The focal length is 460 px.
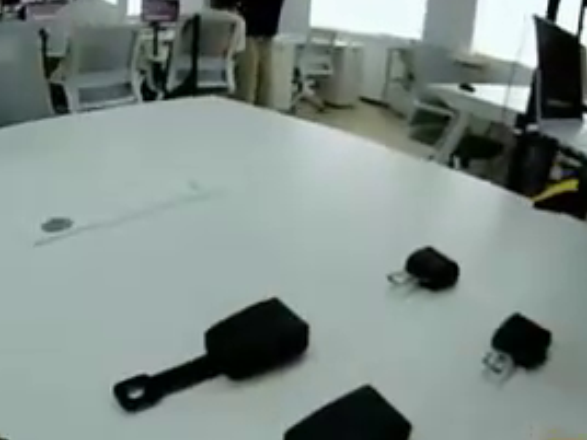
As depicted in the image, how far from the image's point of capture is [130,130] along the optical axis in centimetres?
98.2

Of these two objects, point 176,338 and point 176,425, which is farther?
point 176,338

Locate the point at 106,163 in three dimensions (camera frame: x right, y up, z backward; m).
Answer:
(-0.334, 0.103, -0.777)

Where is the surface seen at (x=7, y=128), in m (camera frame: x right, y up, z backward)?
(-0.696, 0.228, -0.962)

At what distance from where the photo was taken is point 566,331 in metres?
0.425

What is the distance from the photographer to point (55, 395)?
0.301 metres

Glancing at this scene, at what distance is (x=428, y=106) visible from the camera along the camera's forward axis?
220.6 cm

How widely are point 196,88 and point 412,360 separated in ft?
9.066

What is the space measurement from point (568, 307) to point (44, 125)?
3.641 ft

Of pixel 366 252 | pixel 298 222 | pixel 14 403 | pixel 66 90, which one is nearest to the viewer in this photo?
pixel 14 403

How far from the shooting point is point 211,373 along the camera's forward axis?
342 mm

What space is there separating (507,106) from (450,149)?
431mm

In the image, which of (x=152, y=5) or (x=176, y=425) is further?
(x=152, y=5)

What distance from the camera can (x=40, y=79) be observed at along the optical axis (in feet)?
3.288

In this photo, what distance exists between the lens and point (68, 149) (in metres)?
0.833

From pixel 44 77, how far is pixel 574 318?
3.940 feet

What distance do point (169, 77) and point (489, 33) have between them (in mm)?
2720

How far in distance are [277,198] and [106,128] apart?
54.6 cm

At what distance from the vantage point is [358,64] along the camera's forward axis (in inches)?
166.47

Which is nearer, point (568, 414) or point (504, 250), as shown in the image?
point (568, 414)

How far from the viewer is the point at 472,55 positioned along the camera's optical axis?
12.044 ft

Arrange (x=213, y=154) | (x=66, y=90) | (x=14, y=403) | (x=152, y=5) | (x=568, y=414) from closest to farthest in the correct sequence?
(x=14, y=403) → (x=568, y=414) → (x=213, y=154) → (x=66, y=90) → (x=152, y=5)

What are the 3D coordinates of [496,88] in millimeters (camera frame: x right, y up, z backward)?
(1143, 732, -2350)
